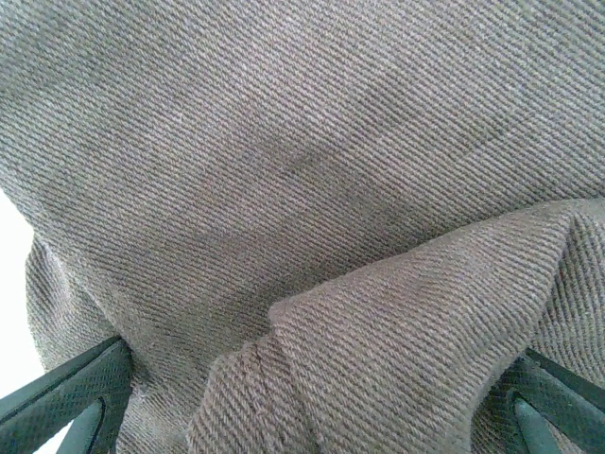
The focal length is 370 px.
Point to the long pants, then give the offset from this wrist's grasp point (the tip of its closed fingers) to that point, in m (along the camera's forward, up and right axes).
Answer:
(302, 189), offset (-0.004, 0.043, -0.001)

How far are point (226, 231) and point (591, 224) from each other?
8.0 centimetres

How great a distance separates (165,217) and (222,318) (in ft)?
0.097

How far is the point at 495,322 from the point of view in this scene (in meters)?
0.067

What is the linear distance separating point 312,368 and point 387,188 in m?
0.047

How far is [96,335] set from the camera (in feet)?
0.304

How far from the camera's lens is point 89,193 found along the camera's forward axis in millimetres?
89

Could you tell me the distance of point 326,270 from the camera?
0.096 metres

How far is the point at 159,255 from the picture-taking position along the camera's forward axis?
0.091 m

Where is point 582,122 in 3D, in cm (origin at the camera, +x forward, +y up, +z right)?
(8.4, 2.5, 6.5)

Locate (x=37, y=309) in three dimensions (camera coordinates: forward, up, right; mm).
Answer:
(97, -21, -70)

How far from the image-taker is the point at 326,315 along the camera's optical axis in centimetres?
6.9

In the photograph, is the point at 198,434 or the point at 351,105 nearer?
the point at 198,434

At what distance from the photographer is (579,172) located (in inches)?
3.37

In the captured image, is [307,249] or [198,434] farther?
[307,249]

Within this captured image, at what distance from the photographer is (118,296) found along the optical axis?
9.0cm

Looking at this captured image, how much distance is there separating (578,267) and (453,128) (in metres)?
0.040
